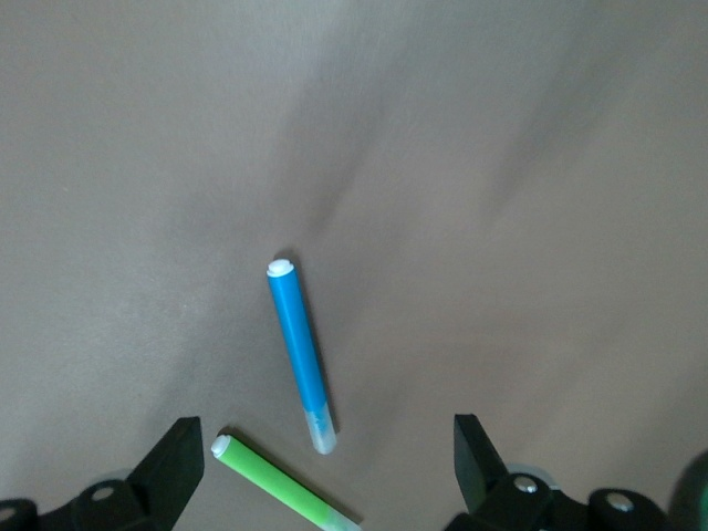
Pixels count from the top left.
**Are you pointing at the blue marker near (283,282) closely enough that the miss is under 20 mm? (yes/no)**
no

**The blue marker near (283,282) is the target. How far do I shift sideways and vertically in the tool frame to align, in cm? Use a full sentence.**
To line the gripper up with the blue marker near (283,282) in its own frame, it should move 2.8 cm to the left and 4.3 cm up.

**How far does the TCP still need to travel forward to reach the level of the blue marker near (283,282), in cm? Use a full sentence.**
Along where the gripper points, the separation between its tips and the blue marker near (283,282) is 7.8 cm.

